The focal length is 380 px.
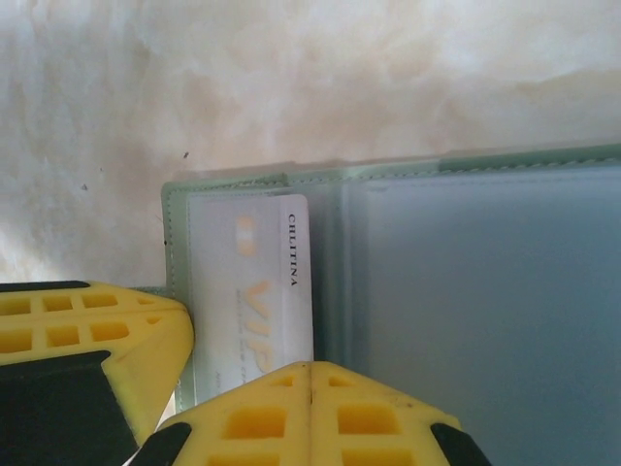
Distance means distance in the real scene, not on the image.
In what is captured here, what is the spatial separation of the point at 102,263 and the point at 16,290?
0.061m

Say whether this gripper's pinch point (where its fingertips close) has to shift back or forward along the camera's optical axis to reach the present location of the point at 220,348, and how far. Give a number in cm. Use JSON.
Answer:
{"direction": "forward", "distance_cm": 3.4}

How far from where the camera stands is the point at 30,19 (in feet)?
0.672

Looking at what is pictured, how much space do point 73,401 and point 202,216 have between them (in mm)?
64

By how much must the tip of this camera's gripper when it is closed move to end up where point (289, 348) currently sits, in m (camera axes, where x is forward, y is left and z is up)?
(0.015, 0.007, 0.004)

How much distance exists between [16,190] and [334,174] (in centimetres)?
22.6

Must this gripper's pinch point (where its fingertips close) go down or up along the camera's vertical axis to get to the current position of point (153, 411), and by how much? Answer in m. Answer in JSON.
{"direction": "down", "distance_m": 0.017}

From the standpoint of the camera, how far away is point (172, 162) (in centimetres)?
14.6

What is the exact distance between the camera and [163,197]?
15.0 cm

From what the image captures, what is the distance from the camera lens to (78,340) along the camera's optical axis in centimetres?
11.0

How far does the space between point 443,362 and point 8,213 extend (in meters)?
0.276

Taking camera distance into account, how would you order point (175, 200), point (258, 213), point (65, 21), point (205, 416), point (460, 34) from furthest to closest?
point (65, 21) > point (175, 200) > point (258, 213) > point (460, 34) > point (205, 416)

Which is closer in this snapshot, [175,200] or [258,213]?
[258,213]

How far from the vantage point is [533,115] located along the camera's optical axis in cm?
7.9

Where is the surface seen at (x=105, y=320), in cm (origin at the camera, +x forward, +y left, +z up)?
(11.6, 6.3, -2.6)

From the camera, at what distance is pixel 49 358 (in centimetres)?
9.6

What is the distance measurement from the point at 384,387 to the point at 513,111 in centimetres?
6.4

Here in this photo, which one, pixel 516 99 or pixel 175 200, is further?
pixel 175 200

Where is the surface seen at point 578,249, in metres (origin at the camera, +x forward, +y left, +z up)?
(0.070, -0.050, -0.002)

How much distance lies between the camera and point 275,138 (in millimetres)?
118

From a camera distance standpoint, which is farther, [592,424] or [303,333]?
[303,333]

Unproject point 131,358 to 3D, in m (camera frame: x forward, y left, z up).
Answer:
(0.105, 0.050, -0.034)

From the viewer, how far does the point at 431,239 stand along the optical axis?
84mm

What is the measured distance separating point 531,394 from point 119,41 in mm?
190

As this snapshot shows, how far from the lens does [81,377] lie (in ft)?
0.315

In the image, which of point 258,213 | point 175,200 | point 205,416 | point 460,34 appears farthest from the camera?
point 175,200

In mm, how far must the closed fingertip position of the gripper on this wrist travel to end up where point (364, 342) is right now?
16
